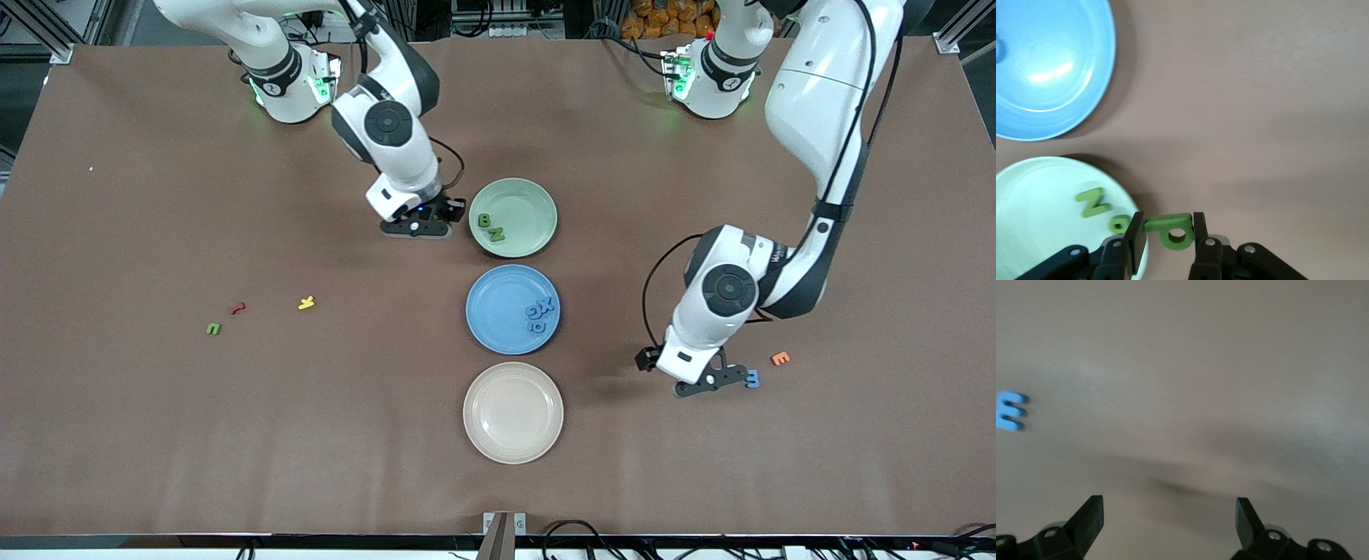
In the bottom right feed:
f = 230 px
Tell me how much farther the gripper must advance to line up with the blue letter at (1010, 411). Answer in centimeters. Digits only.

5.9

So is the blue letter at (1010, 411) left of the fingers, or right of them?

left

